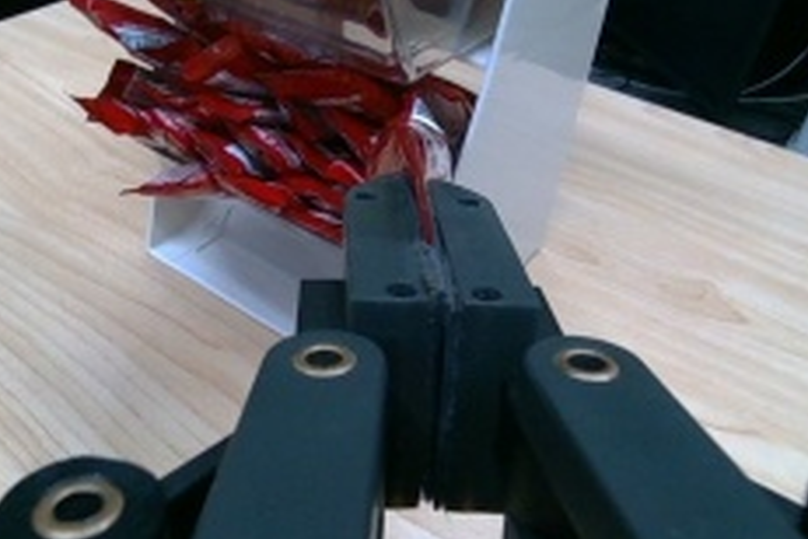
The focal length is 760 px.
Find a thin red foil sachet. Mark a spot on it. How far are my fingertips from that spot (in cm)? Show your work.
Where the fingertips would meet: pixel (408, 261), depth ≈ 11.2 cm
Thin red foil sachet: pixel (274, 127), depth ≈ 25.1 cm
Forward = object depth − fingertip depth = 25.1 − 11.2 = 13.9 cm
Right of the fingertips ≈ -3.3 cm
Down from the fingertips ≈ -3.6 cm
Straight-line distance = √(forward² + right² + down²) = √(13.9² + (-3.3)² + (-3.6)²) = 14.7 cm
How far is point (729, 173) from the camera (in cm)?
42.9
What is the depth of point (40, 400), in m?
0.276
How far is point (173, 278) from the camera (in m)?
0.332
